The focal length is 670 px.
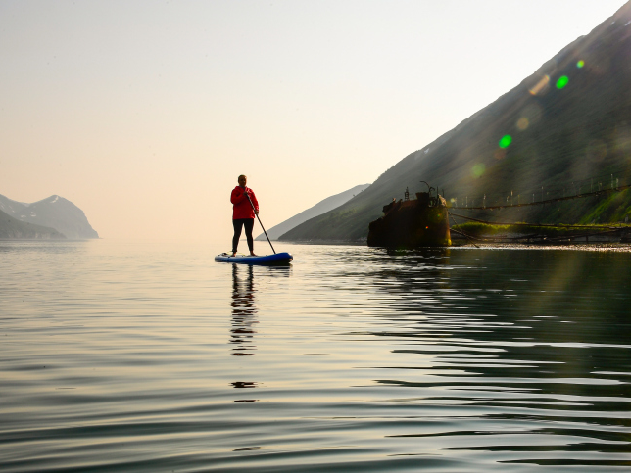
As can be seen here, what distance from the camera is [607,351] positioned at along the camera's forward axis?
1030cm

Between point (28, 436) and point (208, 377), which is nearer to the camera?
point (28, 436)

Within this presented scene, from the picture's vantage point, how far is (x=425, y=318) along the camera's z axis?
14699 millimetres

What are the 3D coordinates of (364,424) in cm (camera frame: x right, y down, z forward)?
(45, 172, 612)

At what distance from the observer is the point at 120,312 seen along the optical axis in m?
16.3

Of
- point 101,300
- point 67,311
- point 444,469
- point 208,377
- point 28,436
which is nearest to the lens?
point 444,469

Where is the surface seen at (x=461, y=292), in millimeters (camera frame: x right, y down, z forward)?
(4685, 1800, 21424)

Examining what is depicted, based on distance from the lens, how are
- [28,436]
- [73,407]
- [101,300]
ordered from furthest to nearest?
[101,300], [73,407], [28,436]

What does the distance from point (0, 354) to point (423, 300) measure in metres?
11.6

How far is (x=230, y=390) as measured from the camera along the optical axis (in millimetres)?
7635

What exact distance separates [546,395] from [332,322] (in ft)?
23.2

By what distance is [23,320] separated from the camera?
14.5m

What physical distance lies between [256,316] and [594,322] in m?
7.30

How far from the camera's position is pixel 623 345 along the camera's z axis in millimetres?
10886

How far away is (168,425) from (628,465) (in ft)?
12.7

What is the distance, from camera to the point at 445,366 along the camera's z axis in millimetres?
9072

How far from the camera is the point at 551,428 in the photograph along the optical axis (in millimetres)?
5951

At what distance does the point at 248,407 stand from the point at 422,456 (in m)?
2.24

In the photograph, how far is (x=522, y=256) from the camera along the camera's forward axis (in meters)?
54.7

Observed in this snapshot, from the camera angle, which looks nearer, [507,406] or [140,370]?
[507,406]

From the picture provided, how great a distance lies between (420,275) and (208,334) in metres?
18.9

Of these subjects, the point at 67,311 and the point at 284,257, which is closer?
the point at 67,311

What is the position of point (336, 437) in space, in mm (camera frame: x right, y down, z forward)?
(180, 1703, 5703)
